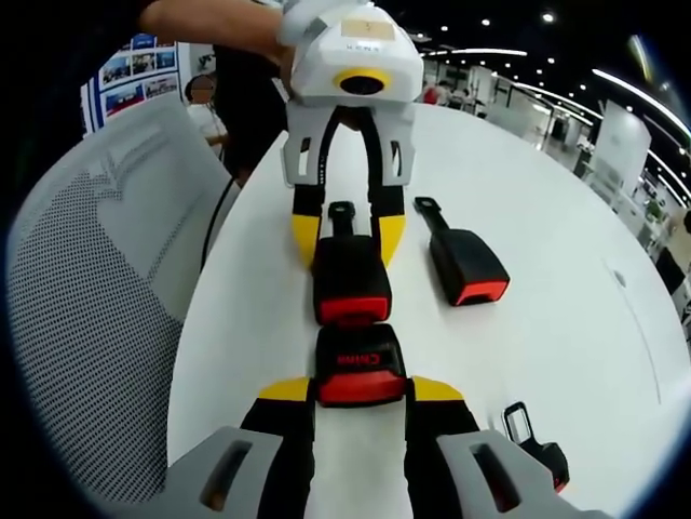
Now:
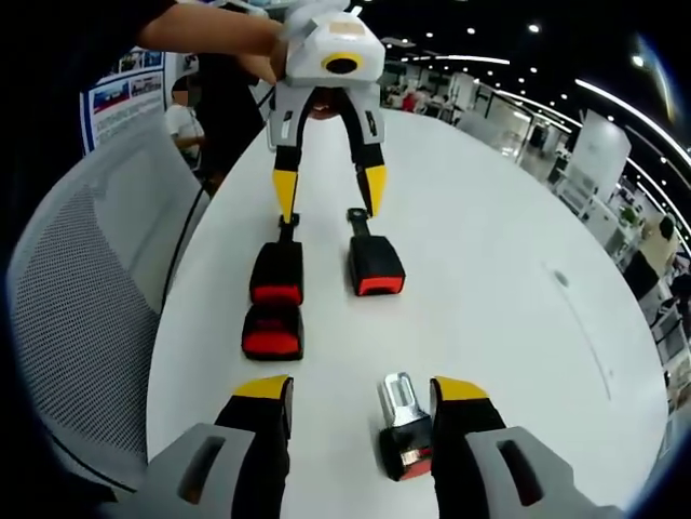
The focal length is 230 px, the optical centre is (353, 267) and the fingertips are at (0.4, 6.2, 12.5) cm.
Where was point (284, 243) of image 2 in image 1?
[344, 238]
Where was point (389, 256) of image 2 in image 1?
[485, 256]
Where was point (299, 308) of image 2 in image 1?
[391, 329]
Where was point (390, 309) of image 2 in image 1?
[490, 321]
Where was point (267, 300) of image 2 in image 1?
[341, 318]
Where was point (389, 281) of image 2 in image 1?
[492, 287]
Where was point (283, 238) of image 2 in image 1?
[338, 231]
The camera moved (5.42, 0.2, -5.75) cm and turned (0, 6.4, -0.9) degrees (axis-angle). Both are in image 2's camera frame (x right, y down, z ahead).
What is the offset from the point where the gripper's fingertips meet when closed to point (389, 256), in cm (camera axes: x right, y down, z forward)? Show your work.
Match in image 1: (485, 256)
Lens distortion: too large to triangulate
Estimated depth ~ 23.4 cm
Right of the camera = (x - centre x) * depth / focal length = (389 - 353) * 23.4 / 230 = 3.7 cm
Down from the camera = (y - centre y) * depth / focal length = (256 - 267) * 23.4 / 230 = -1.1 cm
Offset = (right, down, depth) - fingertips = (3.7, -1.1, 23.4) - (0.4, 6.2, 12.5) = (3.3, -7.3, 10.9) cm
Is that point where the fingertips would close? no
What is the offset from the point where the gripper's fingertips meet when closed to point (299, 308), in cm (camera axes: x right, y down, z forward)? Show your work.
Match in image 1: (391, 329)
Lens distortion: small
Without the rotation = (391, 329) rotated by (0, -6.4, 0.9) degrees = (364, 329)
Shift in x = 364 - 299 = 65 px
Pixels from centre = 364 - 353 = 11 px
Depth = (focal length * move right - pixels from centre * move ahead) / shift = (230 * 5.42 - 11 * (-5.75)) / 65 = (1246.6 - (-63.25)) / 65 = 1309.85 / 65 = 20.2 cm
Right of the camera ~ -4.9 cm
Down from the camera ~ 3.8 cm
Offset = (right, down, depth) - fingertips = (-4.9, 3.8, 20.2) - (0.4, 6.2, 12.5) = (-5.3, -2.4, 7.7) cm
Is that point where the fingertips would close? no
